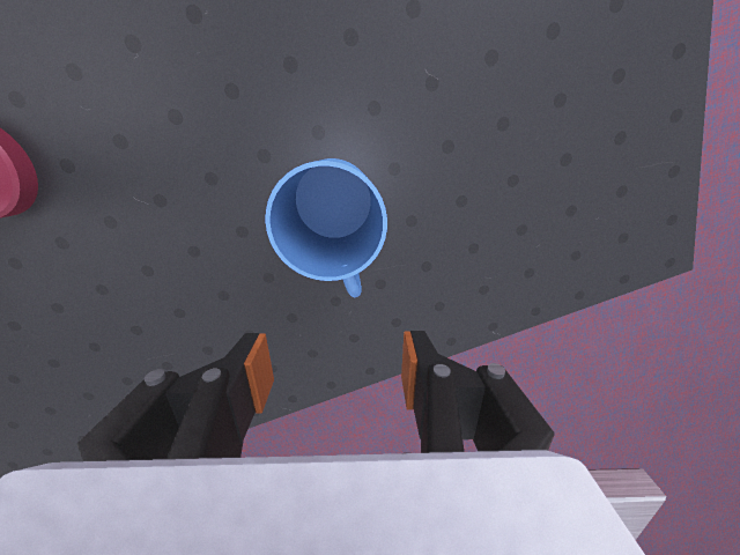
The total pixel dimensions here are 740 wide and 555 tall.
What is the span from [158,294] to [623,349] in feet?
6.091

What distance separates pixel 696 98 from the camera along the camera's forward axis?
29.4 centimetres

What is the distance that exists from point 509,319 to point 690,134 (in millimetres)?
267

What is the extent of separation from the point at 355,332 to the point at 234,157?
0.764 feet

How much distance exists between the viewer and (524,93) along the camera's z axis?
0.919 feet

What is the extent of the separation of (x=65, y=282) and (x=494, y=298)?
0.487 meters

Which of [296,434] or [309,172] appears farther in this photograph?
[296,434]

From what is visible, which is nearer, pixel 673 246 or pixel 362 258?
pixel 362 258

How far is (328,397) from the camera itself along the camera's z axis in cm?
40.7

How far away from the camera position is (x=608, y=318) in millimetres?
1340

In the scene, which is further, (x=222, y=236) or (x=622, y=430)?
(x=622, y=430)

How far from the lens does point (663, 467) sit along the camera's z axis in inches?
71.51

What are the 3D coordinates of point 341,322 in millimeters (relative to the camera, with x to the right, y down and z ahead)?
(-35, 55, 362)

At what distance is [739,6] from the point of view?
2.993 ft

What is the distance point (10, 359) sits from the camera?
0.347 metres

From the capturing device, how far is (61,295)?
0.322 metres

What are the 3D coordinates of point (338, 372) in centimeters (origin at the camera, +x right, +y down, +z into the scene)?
(-4.2, 12.7, 39.2)

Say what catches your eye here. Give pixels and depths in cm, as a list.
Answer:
- mug [327,221]: 30.9 cm
